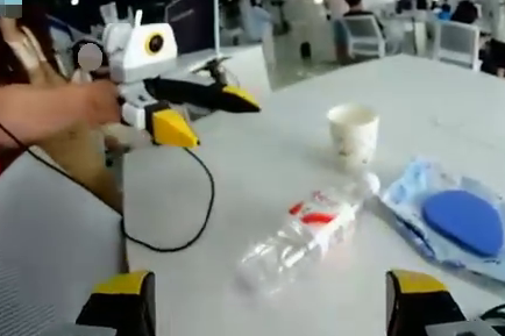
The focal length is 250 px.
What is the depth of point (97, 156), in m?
0.587
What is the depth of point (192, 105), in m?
0.295
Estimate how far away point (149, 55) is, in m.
0.234
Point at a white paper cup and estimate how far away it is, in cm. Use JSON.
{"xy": [356, 136], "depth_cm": 29.2}
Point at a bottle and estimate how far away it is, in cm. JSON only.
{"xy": [320, 223], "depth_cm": 20.7}
